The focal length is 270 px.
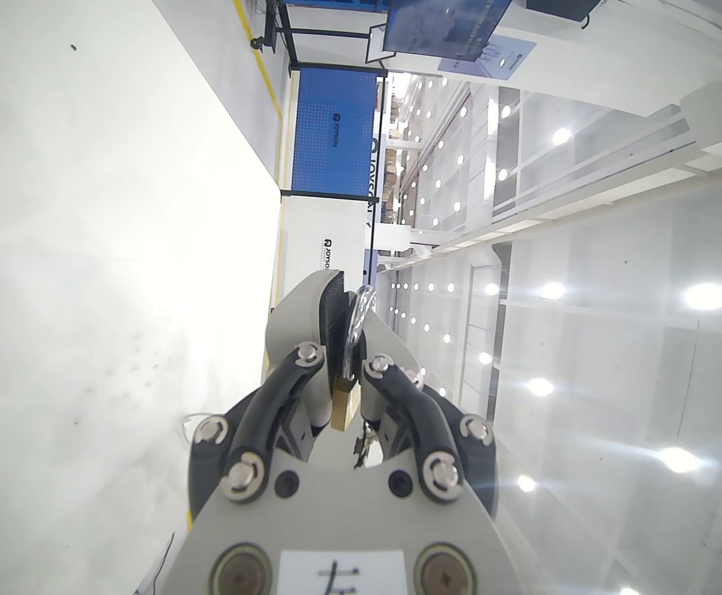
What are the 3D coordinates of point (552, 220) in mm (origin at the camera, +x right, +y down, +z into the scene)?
(2812, -1092, 3636)

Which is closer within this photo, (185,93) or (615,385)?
(185,93)

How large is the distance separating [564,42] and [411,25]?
4.183ft

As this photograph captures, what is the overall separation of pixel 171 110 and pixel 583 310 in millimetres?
4216

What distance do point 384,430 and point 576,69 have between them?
3.598m

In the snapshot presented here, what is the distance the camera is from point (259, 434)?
6.6 centimetres

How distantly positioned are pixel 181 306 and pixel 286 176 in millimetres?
3181

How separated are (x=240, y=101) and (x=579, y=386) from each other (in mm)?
4561

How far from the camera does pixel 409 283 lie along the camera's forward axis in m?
6.915

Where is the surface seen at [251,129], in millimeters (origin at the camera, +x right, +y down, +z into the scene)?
(-792, -1345, 2096)

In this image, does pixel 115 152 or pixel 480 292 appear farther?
pixel 480 292

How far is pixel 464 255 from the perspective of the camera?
539.5 centimetres

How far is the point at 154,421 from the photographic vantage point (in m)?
0.285

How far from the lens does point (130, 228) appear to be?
0.223 meters

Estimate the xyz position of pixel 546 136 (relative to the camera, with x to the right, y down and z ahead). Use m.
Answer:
(2.659, -2.200, 3.480)

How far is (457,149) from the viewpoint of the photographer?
17.148 ft

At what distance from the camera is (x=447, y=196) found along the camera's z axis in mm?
5566

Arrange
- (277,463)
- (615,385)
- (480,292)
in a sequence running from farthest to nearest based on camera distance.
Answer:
(480,292) > (615,385) > (277,463)

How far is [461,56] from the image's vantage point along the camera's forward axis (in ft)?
7.706

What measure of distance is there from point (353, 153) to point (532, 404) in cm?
421.6

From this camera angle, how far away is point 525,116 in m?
3.800

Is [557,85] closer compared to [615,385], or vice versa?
[557,85]

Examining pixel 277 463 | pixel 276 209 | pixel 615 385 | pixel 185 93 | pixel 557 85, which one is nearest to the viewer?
pixel 277 463
